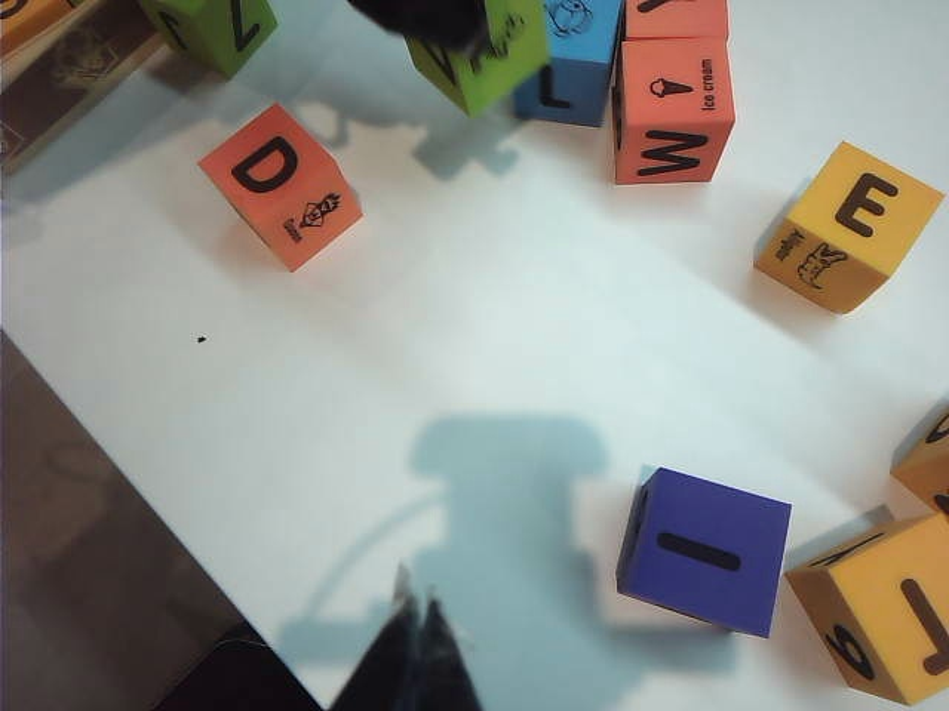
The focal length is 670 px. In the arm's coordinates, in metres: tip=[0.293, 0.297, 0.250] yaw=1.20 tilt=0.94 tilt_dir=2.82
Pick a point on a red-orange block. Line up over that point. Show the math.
Red-orange block: at (272, 169)
Going straight down, the gripper lands at: (502, 623)
Gap right in the picture ≈ -0.111 m
Gap up in the picture ≈ 0.203 m
Picture right, in the arm's axes = (cos(yaw), sin(yaw)) = (cos(1.20), sin(1.20)) = (0.362, 0.932)
Picture up, in the arm's axes = (-sin(yaw), cos(yaw)) = (-0.932, 0.362)
Move = gap right · picture right + gap up · picture up = -0.111 · (0.362, 0.932) + 0.203 · (-0.932, 0.362) = (-0.229, -0.030) m
Goal = tip + move = (0.293, 0.297) + (-0.229, -0.030) = (0.064, 0.267) m
Distance to move = √((-0.229)² + (-0.030)²) = 0.231 m
Lined up before the move (within 0.02 m)? 0.231 ≥ 0.02, so no
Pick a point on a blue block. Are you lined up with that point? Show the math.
Blue block: at (703, 544)
Going straight down, the gripper lands at: (502, 623)
Gap right in the picture ≈ 0.079 m
Gap up in the picture ≈ 0.030 m
Picture right, in the arm's axes = (cos(yaw), sin(yaw)) = (cos(1.20), sin(1.20)) = (0.362, 0.932)
Picture up, in the arm's axes = (-sin(yaw), cos(yaw)) = (-0.932, 0.362)
Move = gap right · picture right + gap up · picture up = 0.079 · (0.362, 0.932) + 0.030 · (-0.932, 0.362) = (0.001, 0.084) m
Goal = tip + move = (0.293, 0.297) + (0.001, 0.084) = (0.294, 0.381) m
Distance to move = √(0.001² + 0.084²) = 0.084 m
Lined up (within 0.02 m)? 0.084 ≥ 0.02, so no
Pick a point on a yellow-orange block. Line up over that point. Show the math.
Yellow-orange block: at (854, 222)
Going straight down, the gripper lands at: (502, 623)
Gap right in the picture ≈ 0.156 m
Gap up in the picture ≈ 0.166 m
Picture right, in the arm's axes = (cos(yaw), sin(yaw)) = (cos(1.20), sin(1.20)) = (0.362, 0.932)
Picture up, in the arm's axes = (-sin(yaw), cos(yaw)) = (-0.932, 0.362)
Move = gap right · picture right + gap up · picture up = 0.156 · (0.362, 0.932) + 0.166 · (-0.932, 0.362) = (-0.098, 0.205) m
Goal = tip + move = (0.293, 0.297) + (-0.098, 0.205) = (0.195, 0.502) m
Distance to move = √((-0.098)² + 0.205²) = 0.227 m
Lined up before the move (within 0.02 m)? 0.227 ≥ 0.02, so no
